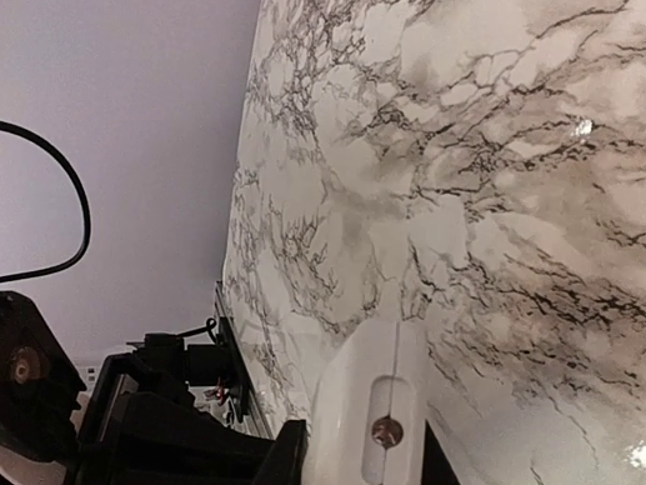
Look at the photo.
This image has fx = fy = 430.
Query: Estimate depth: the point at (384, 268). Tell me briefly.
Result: From the viewpoint of this photo, the point at (384, 268) is 0.223 m away.
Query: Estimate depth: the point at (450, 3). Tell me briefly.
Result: From the viewpoint of this photo, the point at (450, 3) is 0.171 m away.
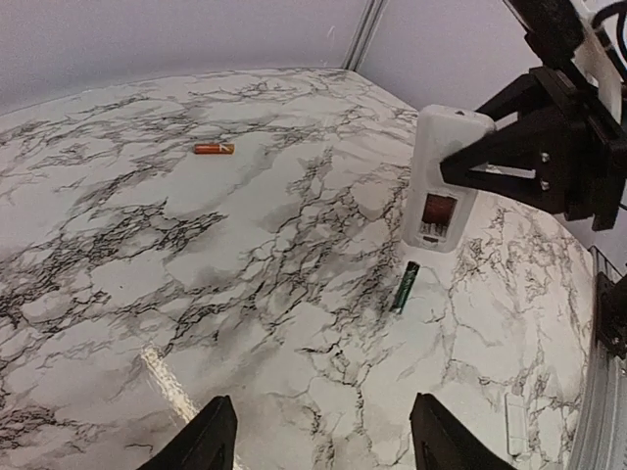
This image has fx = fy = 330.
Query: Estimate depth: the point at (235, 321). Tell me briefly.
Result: From the viewpoint of this photo, the point at (235, 321) is 0.215 m away.
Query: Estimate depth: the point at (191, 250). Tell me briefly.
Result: From the viewpoint of this photo, the point at (191, 250) is 0.243 m away.
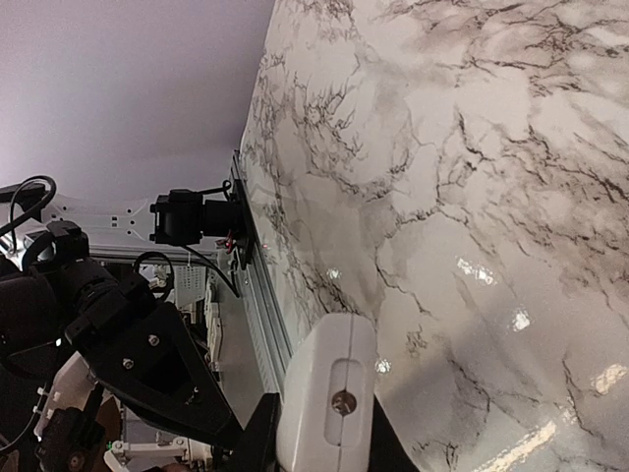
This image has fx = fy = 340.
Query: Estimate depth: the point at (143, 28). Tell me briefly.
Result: From the viewpoint of this photo, the point at (143, 28) is 0.507 m away.
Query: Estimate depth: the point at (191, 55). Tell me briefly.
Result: From the viewpoint of this photo, the point at (191, 55) is 0.565 m away.
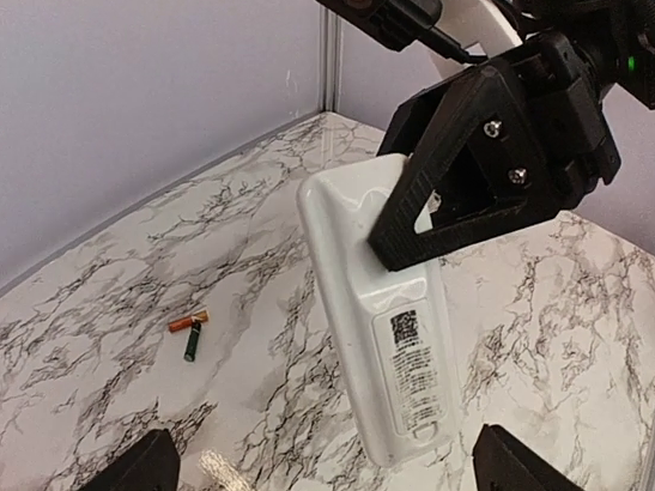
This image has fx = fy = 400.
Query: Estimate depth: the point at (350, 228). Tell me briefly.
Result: From the viewpoint of this photo, the point at (350, 228) is 0.139 m away.
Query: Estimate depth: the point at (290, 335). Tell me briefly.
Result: From the viewpoint of this photo, the point at (290, 335) is 0.398 m away.
